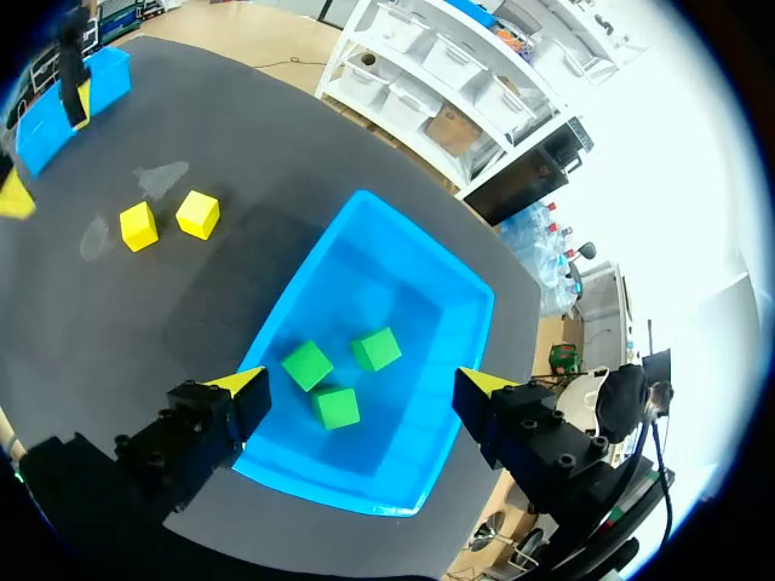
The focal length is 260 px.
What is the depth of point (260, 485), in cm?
15.8
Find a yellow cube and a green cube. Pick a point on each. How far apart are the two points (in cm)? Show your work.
Yellow cube: pixel (197, 214), depth: about 17.6 cm
Green cube: pixel (308, 366), depth: about 18.4 cm
Gap in the image plane: about 15.7 cm
Depth gap = 18.4 - 17.6 = 0.8 cm
Total distance = sqrt(gap in the image plane^2 + depth gap^2) = sqrt(15.7^2 + 0.8^2) = 15.7 cm
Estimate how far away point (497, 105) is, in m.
0.911
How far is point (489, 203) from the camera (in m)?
1.455
